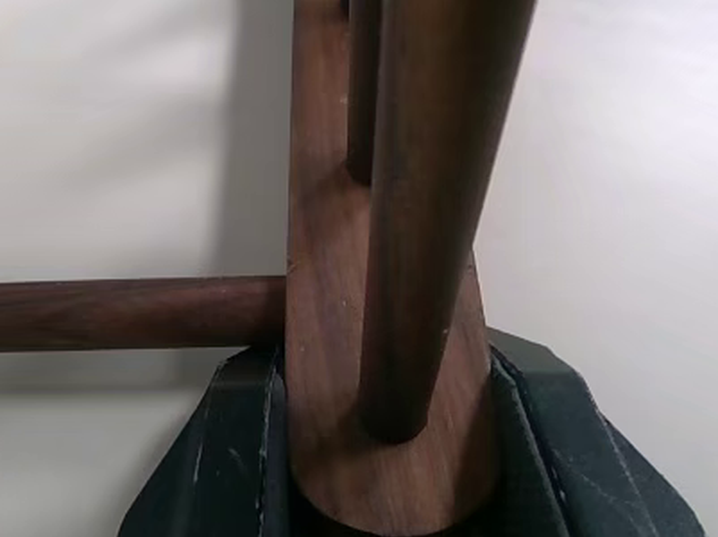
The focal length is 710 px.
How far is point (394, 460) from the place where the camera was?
0.08 meters

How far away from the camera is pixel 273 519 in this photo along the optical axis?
6.6 cm

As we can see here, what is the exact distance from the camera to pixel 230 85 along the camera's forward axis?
0.14 meters

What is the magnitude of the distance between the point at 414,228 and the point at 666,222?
0.08 meters

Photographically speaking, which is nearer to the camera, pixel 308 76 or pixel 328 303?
pixel 328 303

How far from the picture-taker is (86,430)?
0.320 feet

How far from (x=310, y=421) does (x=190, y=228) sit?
5.4cm

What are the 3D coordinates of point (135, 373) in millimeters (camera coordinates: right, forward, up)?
(-33, 103, -16)

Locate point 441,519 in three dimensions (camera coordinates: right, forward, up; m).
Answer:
(0.009, 0.073, -0.026)

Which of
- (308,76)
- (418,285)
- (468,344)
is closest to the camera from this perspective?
(418,285)

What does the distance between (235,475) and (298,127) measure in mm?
60

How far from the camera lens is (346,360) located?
8.4 centimetres

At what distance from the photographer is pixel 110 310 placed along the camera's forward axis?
0.09 m

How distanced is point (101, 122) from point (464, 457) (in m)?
0.10

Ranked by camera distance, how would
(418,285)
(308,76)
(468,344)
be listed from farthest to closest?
(308,76) > (468,344) > (418,285)

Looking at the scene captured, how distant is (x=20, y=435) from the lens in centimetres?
9.7

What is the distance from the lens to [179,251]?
11.8cm

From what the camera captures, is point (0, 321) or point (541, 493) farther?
point (0, 321)

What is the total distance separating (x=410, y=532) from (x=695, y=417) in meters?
0.05

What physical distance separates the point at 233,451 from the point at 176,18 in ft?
0.40

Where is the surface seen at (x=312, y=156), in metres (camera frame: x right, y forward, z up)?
(-0.007, 0.105, 0.016)

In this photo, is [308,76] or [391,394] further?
[308,76]

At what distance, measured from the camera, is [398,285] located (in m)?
0.06
